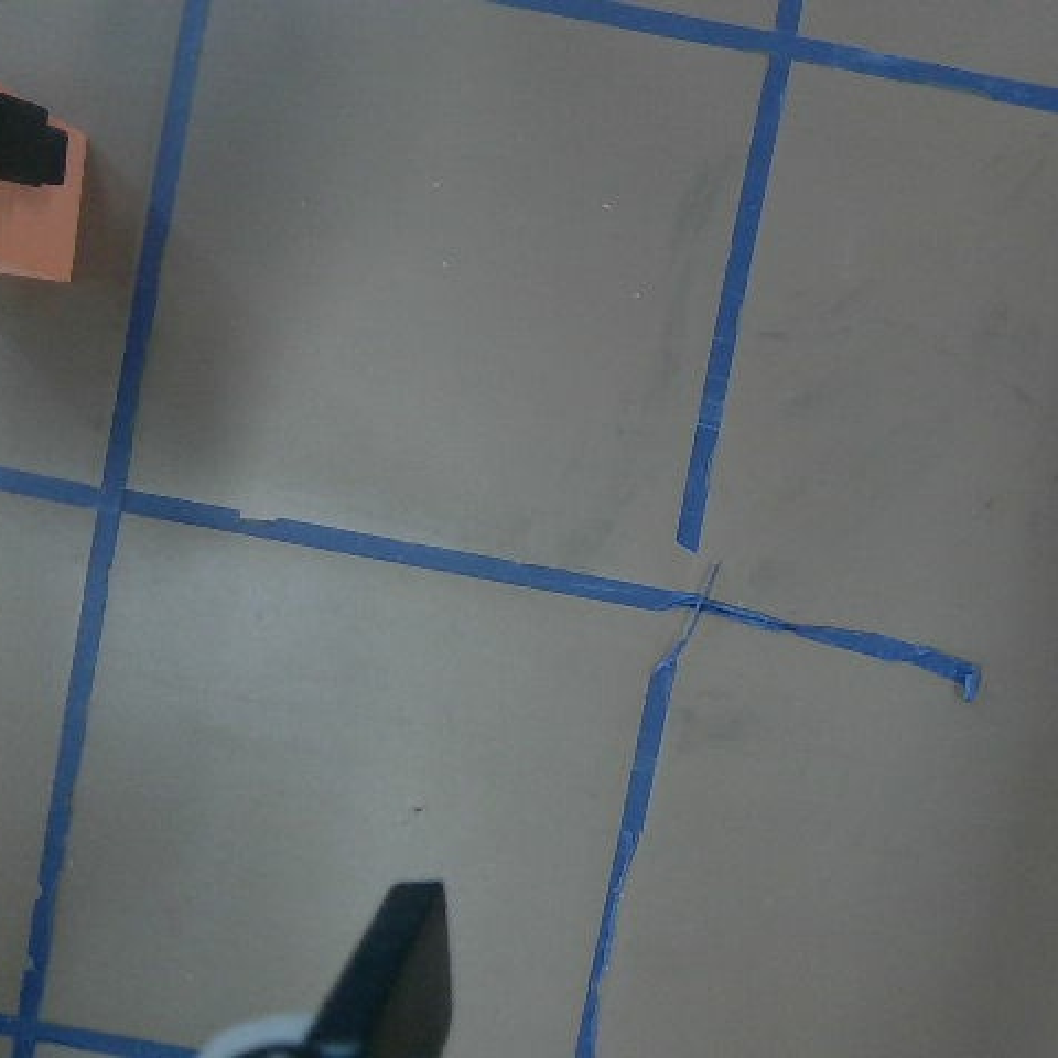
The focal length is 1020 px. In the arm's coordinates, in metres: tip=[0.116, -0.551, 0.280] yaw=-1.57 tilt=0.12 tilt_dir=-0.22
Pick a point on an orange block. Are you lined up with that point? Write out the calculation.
Orange block: at (23, 230)
Where the gripper would land: (695, 672)
Offset right in the image ≈ -0.263 m
Offset up in the image ≈ 0.187 m
Image right, in the arm's axes = (cos(yaw), sin(yaw)) = (cos(-1.57), sin(-1.57)) = (0.001, -1.000)
Image up, in the arm's axes = (-sin(yaw), cos(yaw)) = (1.000, 0.001)
Move = offset right · image right + offset up · image up = -0.263 · (0.001, -1.000) + 0.187 · (1.000, 0.001) = (0.187, 0.263) m
Target = tip + move = (0.116, -0.551) + (0.187, 0.263) = (0.303, -0.288) m
Distance to move = √(0.187² + 0.263²) = 0.323 m
Lined up (within 0.02 m)? 0.323 ≥ 0.02, so no
